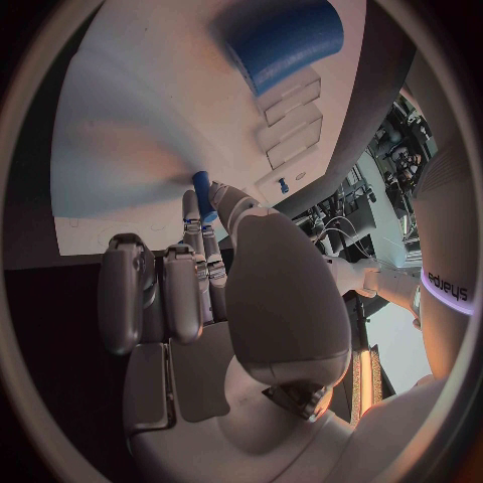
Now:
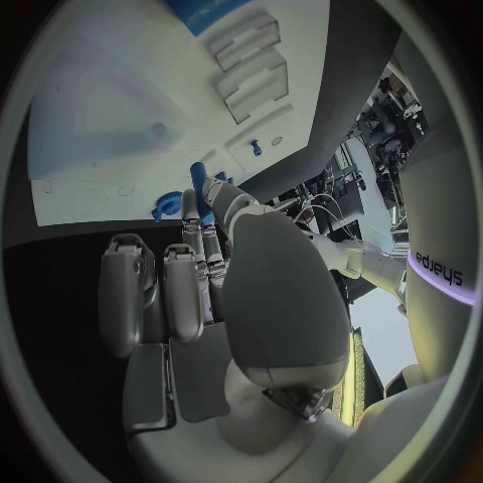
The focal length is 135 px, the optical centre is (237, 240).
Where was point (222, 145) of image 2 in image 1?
[253, 184]
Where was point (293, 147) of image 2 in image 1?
[312, 177]
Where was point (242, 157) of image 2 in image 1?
[268, 193]
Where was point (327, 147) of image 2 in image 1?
[341, 171]
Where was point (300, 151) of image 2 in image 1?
[317, 180]
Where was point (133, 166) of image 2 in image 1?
[168, 206]
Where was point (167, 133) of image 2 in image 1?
hidden
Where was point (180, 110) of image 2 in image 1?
[222, 156]
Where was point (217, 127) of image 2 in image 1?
[252, 170]
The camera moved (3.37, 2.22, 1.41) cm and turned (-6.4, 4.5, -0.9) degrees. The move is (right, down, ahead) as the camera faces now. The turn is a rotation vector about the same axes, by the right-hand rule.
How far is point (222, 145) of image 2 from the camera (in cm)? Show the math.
Match in image 1: (253, 184)
Lens distortion: too large to triangulate
Depth ≈ 18.8 cm
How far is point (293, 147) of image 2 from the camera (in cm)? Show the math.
Match in image 1: (312, 177)
Lens distortion: too large to triangulate
Depth ≈ 27.4 cm
